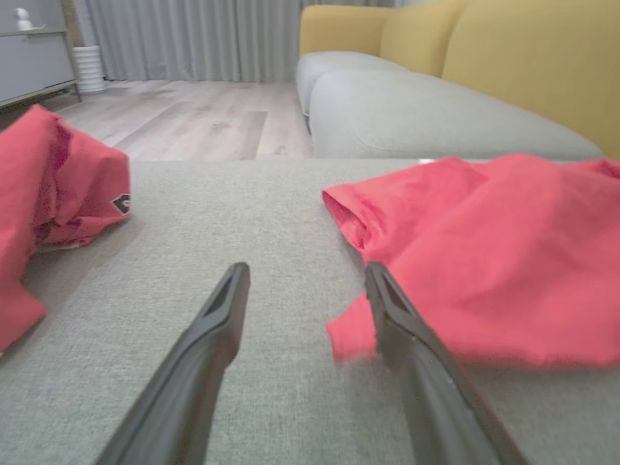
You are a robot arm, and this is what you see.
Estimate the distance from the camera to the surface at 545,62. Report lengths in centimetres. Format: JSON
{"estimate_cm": 89.2}
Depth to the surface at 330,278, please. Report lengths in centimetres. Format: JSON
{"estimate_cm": 21.4}
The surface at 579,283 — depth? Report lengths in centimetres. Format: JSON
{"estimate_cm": 19.9}
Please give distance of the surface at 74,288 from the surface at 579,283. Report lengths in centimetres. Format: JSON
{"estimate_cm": 33.1}
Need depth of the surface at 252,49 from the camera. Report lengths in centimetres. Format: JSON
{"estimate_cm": 330.4}
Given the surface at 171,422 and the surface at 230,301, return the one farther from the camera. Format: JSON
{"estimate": "surface at 230,301"}
